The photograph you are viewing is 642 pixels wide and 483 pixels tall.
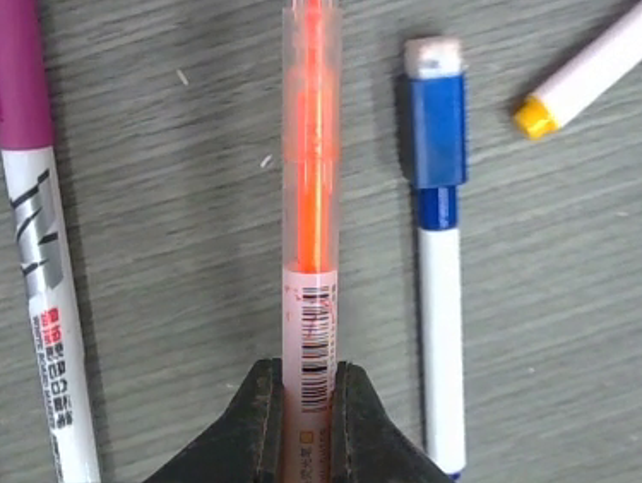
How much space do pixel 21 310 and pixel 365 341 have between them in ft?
0.269

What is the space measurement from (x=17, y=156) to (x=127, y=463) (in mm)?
82

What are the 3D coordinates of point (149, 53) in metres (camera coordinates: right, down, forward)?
(-0.035, -0.038, 0.141)

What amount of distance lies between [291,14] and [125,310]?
0.079 m

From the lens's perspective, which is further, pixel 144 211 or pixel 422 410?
pixel 422 410

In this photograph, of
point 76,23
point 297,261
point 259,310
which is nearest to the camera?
point 297,261

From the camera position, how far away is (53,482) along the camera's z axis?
0.546ft

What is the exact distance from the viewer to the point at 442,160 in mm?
142

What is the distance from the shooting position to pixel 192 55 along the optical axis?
0.466 feet

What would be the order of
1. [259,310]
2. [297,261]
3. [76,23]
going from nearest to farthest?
[297,261], [76,23], [259,310]

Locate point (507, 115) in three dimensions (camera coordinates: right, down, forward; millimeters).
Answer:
(42, -28, 154)

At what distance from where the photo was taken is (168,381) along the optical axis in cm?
16.3

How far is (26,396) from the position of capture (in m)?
0.159

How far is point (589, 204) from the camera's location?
163mm

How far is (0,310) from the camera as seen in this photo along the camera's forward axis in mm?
152

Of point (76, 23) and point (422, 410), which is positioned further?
point (422, 410)

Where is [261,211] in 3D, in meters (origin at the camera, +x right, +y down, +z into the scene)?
(-0.014, -0.007, 0.153)

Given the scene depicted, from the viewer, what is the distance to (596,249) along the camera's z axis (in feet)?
0.548

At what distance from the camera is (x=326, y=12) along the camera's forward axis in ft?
0.377

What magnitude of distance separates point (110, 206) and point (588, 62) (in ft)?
0.354

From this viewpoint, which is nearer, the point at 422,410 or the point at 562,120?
the point at 562,120

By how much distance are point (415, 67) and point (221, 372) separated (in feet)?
0.275

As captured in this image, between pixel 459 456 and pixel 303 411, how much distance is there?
2.66 inches
